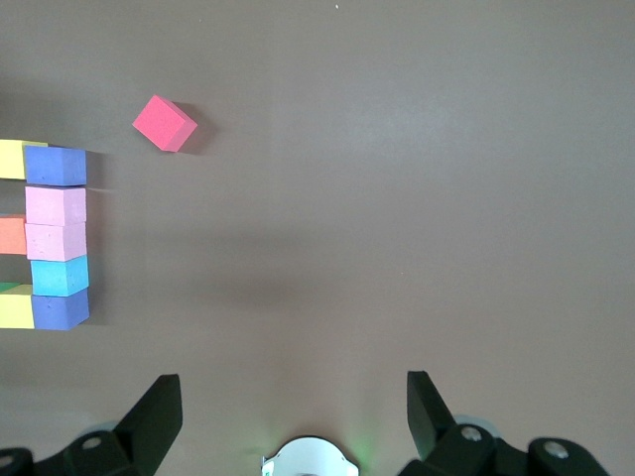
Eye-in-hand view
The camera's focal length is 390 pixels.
<question>Tell me the distance from the viewpoint to the block column at (x=57, y=238).</question>
<answer>Around 619 millimetres.</answer>
<question>Report the point-to-point distance between the block column at (x=57, y=238) and the surface at (x=462, y=56).</question>
<answer>It's about 722 millimetres.</answer>
<question>I'm trying to tell which is farther from the camera, the surface at (x=165, y=400) or the surface at (x=225, y=435).</question>
<answer>The surface at (x=225, y=435) sits farther back.</answer>
<question>Compute the norm of the vector from the surface at (x=408, y=339) to the surface at (x=165, y=400).</question>
<answer>They're about 627 millimetres apart.</answer>
<question>Guess how far the surface at (x=161, y=81) is from the lens.</question>
<answer>Approximately 633 millimetres.</answer>
<question>How far away from the viewer does the surface at (x=408, y=339) sit?</question>
<answer>Close to 707 millimetres.</answer>
